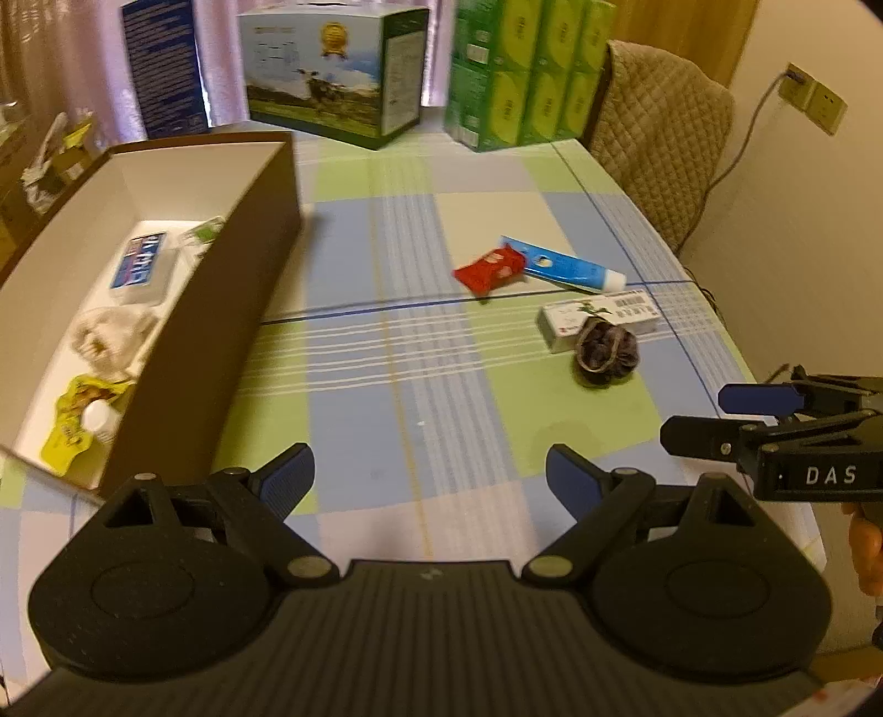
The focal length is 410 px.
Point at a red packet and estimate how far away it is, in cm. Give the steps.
Position in the image: (504, 262)
Opposite edges: (465, 285), (523, 255)
Apparent span = sqrt((523 - 465)**2 + (285 - 255)**2) = 65 px
Physical span ~ 6.4 cm
Distance = focal length * physical span / apparent span = 410 * 6.4 / 65 = 40.4 cm
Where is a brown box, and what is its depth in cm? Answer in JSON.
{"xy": [240, 177], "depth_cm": 37.0}
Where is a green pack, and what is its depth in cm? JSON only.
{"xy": [562, 16], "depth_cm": 41.1}
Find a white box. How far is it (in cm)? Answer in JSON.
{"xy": [633, 309], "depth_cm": 36.5}
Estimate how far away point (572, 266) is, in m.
0.41
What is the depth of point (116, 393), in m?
0.28
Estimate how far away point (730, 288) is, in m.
0.82
